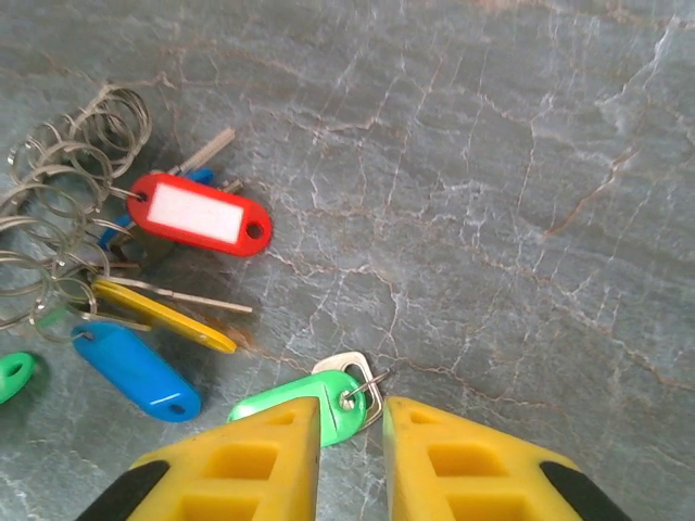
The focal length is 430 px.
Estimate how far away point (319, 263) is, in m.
0.154
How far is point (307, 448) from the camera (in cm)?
7.3
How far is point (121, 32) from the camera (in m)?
0.211
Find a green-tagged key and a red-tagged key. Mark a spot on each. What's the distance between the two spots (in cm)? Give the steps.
Green-tagged key: at (337, 390), depth ≈ 13.5 cm
Red-tagged key: at (177, 208), depth ≈ 14.7 cm
Gap in the image plane ≈ 8.2 cm
Depth gap = 14.7 − 13.5 = 1.2 cm
Distance = √(gap in the image plane² + depth gap²) = √(8.2² + 1.2²) = 8.3 cm
